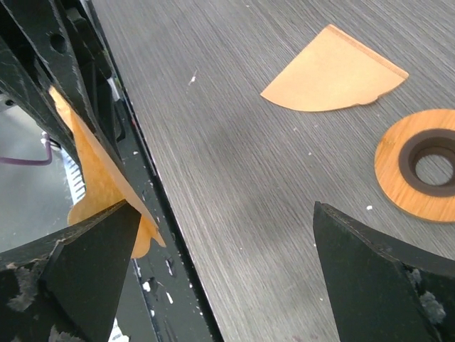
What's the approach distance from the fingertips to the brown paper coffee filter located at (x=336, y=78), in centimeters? 21.5
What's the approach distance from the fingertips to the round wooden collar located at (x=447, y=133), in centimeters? 10.9
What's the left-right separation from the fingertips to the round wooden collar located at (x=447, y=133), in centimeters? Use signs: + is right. +18.8
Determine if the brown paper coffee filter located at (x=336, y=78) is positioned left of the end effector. Nope
